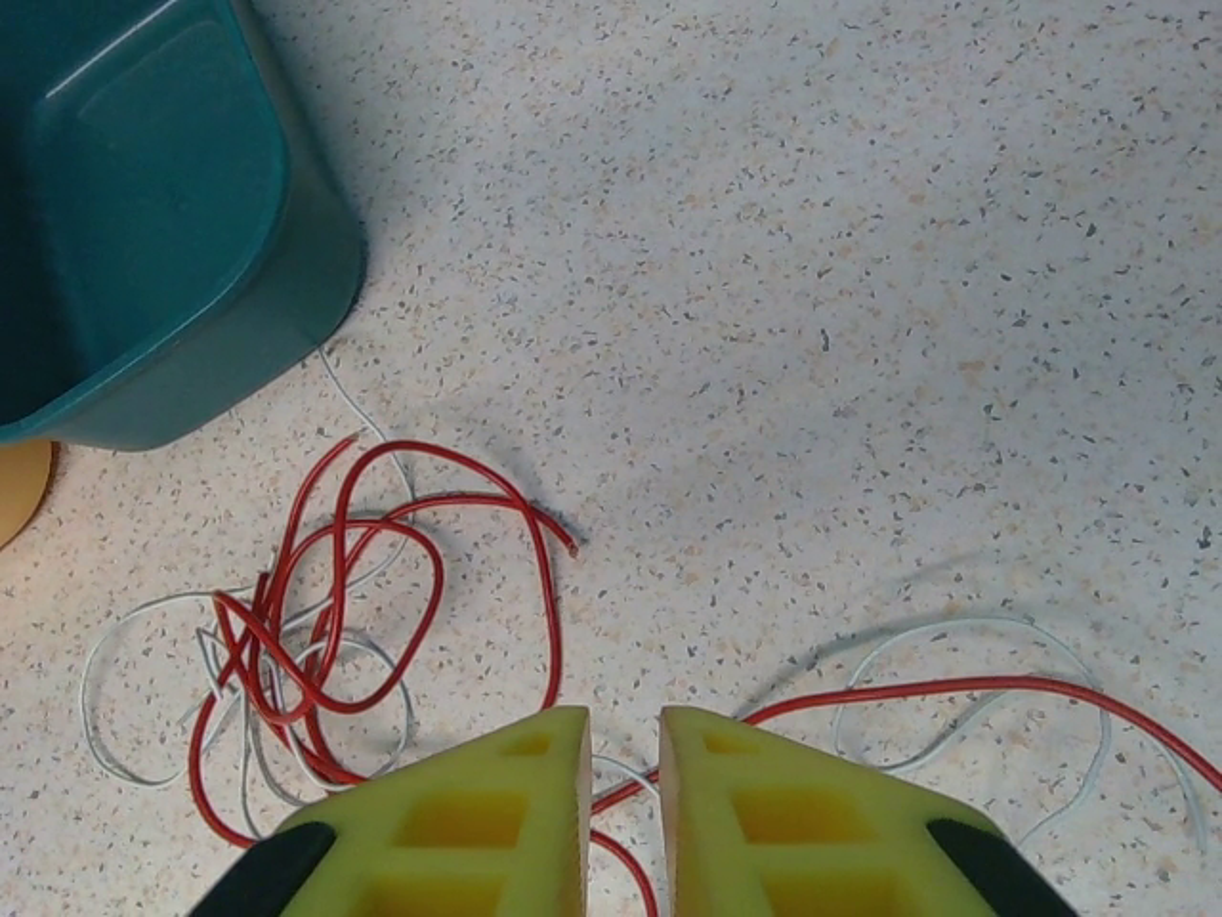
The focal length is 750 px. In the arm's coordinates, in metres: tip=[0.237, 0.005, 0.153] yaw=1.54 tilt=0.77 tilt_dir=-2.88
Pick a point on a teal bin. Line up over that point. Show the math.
Teal bin: at (184, 253)
Where the gripper would land: (748, 700)
Offset right in the image ≈ -0.237 m
Offset up in the image ≈ 0.187 m
Image right, in the arm's axes = (cos(yaw), sin(yaw)) = (cos(1.54), sin(1.54)) = (0.031, 1.000)
Image up, in the arm's axes = (-sin(yaw), cos(yaw)) = (-1.000, 0.031)
Move = offset right · image right + offset up · image up = -0.237 · (0.031, 1.000) + 0.187 · (-1.000, 0.031) = (-0.194, -0.231) m
Goal = tip + move = (0.237, 0.005) + (-0.194, -0.231) = (0.043, -0.226) m
Distance to move = √((-0.194)² + (-0.231)²) = 0.302 m
Lined up before the move (within 0.02 m)? 0.302 ≥ 0.02, so no
